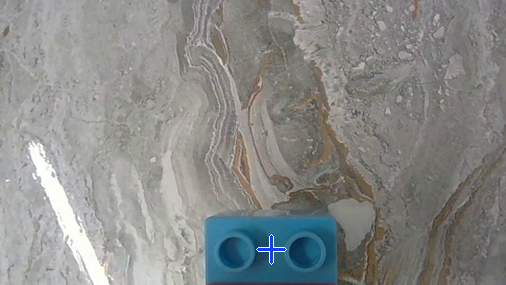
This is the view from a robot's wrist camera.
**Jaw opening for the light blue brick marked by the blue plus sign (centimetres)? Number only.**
1.5

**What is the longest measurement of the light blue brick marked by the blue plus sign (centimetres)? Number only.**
2.9

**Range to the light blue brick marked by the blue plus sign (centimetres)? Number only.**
9.1

